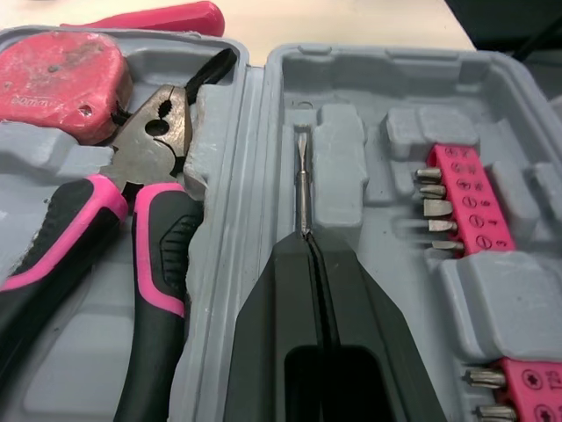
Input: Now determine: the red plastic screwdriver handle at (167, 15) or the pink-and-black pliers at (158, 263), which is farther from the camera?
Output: red plastic screwdriver handle
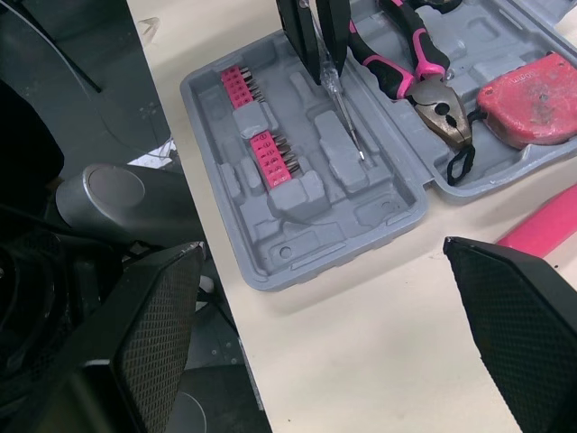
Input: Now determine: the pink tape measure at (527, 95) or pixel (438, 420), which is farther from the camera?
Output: pink tape measure at (527, 95)
